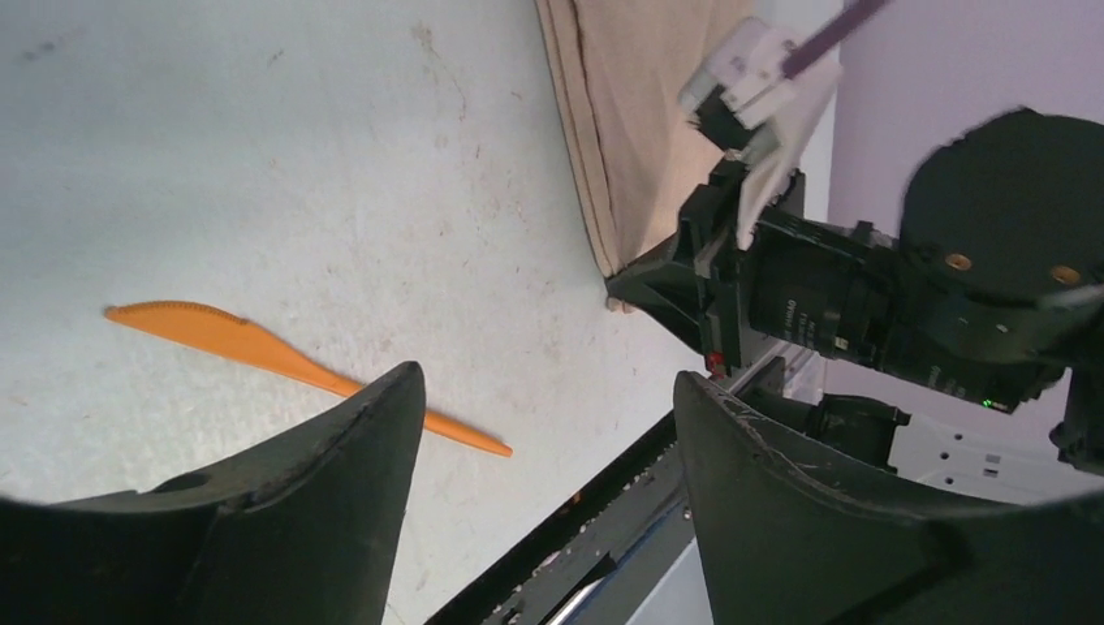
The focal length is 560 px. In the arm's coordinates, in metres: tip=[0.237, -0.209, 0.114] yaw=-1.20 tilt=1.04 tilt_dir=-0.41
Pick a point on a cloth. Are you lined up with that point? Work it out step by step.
Cloth: at (630, 46)
Spot straight below the gripper: (337, 324)
Error right in the image ≈ 0.192 m
Error up in the image ≈ 0.132 m
Image right, in the arm's axes = (cos(yaw), sin(yaw)) = (cos(-1.20), sin(-1.20)) = (0.362, -0.932)
Image up, in the arm's axes = (-sin(yaw), cos(yaw)) = (0.932, 0.362)
Move = error right × image right + error up × image up = 0.192 × (0.362, -0.932) + 0.132 × (0.932, 0.362) = (0.193, -0.131) m
Goal = tip + move = (0.237, -0.209) + (0.193, -0.131) = (0.430, -0.340) m
Distance to move = √(0.193² + (-0.131)²) = 0.233 m
Lined up (within 0.02 m)? 0.233 ≥ 0.02, so no
